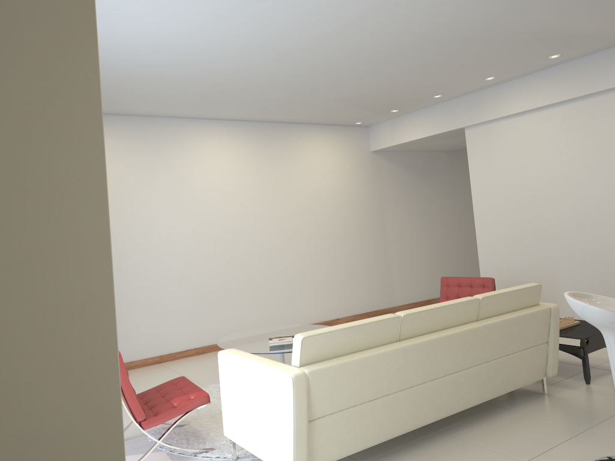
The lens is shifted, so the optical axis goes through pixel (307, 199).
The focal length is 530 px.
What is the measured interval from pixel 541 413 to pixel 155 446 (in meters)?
2.80

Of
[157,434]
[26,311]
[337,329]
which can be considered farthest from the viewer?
[157,434]

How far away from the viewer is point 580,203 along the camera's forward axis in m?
6.20

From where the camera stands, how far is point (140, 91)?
5.85m

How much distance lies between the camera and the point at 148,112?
22.3 ft

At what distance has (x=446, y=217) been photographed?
9.96 m

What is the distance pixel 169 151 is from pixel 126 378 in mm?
4030

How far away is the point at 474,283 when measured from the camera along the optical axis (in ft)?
19.8

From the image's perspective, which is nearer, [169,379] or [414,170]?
[169,379]

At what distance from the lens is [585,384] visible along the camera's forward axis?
4522mm

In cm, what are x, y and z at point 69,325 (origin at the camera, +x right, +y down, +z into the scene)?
(-40, 21, 90)

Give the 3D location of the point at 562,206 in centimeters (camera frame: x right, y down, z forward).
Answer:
(306, 8, 638)

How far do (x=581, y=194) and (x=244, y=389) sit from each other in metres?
4.74

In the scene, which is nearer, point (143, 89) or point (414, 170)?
point (143, 89)

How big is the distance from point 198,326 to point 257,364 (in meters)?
4.10

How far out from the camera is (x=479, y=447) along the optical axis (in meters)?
3.48

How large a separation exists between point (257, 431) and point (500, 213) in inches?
196

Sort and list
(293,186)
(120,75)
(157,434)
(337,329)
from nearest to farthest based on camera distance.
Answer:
1. (337,329)
2. (157,434)
3. (120,75)
4. (293,186)

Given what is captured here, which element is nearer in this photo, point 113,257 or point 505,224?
point 113,257

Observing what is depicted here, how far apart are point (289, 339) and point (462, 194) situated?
613cm

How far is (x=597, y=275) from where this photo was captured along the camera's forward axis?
607cm

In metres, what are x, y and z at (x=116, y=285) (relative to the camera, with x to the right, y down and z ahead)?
(-2.35, 1.06, 6.54)

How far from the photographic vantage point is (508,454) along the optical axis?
333cm
